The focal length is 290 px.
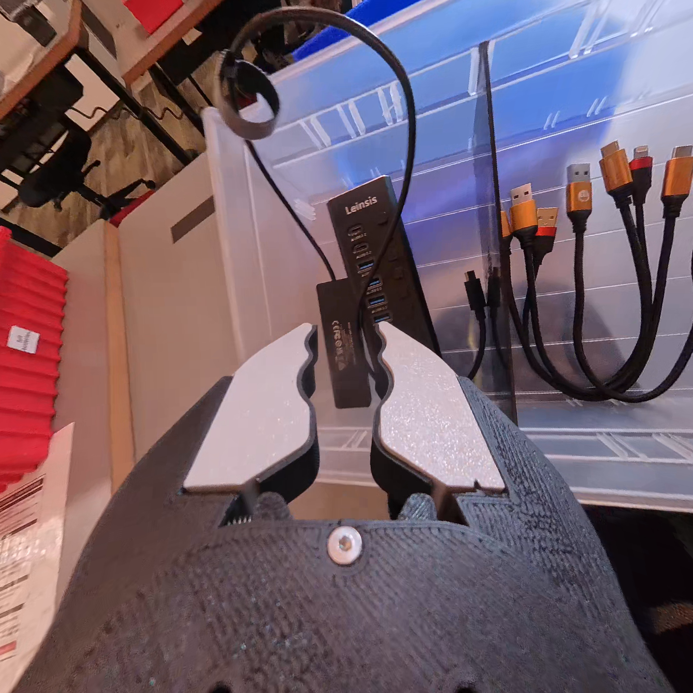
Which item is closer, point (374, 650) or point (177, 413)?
point (374, 650)

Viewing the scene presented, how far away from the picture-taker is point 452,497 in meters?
0.06

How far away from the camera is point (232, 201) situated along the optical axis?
0.17m

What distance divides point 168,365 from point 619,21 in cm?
50.5

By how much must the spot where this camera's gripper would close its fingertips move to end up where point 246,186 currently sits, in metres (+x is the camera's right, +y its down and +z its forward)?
(-0.059, -0.086, 0.028)

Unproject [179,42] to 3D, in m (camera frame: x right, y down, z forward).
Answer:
(-0.712, -1.300, 1.242)

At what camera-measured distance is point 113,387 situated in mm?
398

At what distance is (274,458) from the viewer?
68 millimetres

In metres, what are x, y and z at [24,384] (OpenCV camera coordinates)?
(-0.444, 0.053, 0.400)

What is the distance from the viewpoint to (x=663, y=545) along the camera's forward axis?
24.1 cm

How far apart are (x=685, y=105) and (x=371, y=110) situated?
8.60 inches

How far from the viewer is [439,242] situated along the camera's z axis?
257 mm

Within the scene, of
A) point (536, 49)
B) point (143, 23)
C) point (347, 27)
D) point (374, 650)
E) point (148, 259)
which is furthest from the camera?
point (143, 23)

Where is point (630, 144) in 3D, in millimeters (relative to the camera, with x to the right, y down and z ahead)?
(207, -147, 212)

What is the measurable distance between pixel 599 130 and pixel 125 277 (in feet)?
2.19

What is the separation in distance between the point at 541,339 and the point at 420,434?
17.0 cm

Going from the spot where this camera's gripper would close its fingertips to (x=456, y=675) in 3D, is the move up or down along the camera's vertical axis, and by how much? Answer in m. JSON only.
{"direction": "down", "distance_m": 0.051}

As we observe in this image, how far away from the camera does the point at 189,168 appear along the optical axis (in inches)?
23.15

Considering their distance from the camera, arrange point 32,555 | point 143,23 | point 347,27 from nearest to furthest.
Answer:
1. point 347,27
2. point 32,555
3. point 143,23

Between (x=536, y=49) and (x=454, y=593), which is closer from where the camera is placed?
(x=454, y=593)

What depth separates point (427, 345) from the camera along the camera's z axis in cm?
18.0

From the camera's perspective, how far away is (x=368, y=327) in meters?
0.19

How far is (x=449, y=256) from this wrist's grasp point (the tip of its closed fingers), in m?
0.16

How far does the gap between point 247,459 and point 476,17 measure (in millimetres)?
234

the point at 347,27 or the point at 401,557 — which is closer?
the point at 401,557

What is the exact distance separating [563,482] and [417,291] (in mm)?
136

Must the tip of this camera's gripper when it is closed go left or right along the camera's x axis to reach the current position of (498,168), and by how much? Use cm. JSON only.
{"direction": "right", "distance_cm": 12.4}
